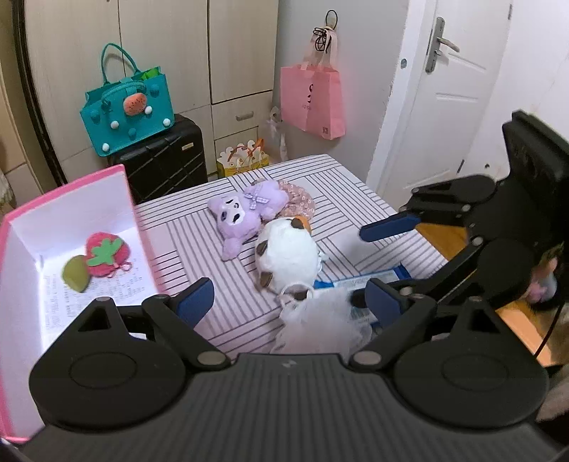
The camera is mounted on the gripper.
Guess how far the pink cardboard box seen at <71, 199> is from the lens. I need it in centimetres.
~26 cm
The spot at <485, 265> vs the spot at <343, 230>: is the first one farther from the camera? Answer yes or no.
No
How do the spot at <456, 80> and the spot at <119, 316> compare, which is closer to the camera?
The spot at <119, 316>
